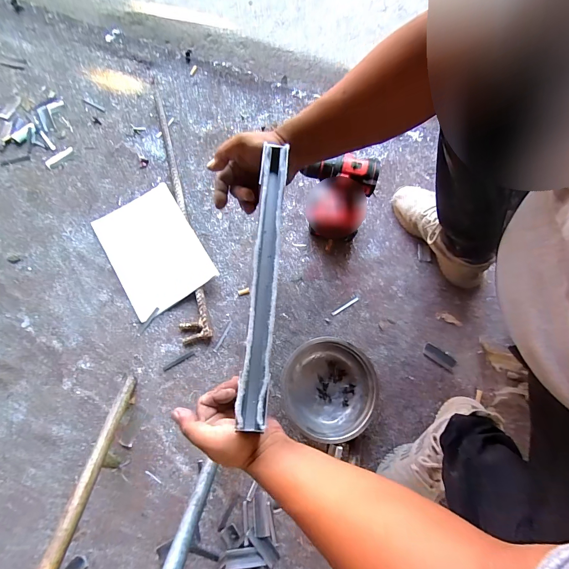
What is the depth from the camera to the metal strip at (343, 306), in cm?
75.1
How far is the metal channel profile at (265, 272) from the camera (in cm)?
39.7
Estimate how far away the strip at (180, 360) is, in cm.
71.5
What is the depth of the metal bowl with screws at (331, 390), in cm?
67.8
